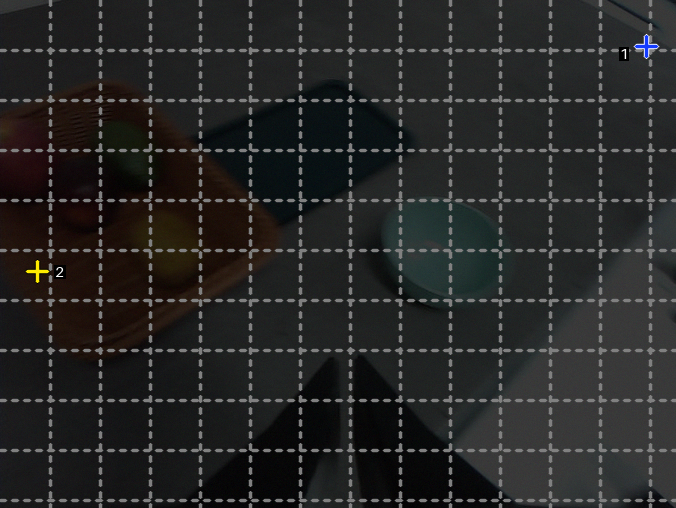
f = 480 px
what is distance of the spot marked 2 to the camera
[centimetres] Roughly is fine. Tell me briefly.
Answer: Estimated at 40 cm.
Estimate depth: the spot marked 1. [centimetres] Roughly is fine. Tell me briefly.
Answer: 85 cm or so.
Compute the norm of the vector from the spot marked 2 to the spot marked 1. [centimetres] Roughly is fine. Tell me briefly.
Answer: Approximately 99 cm.
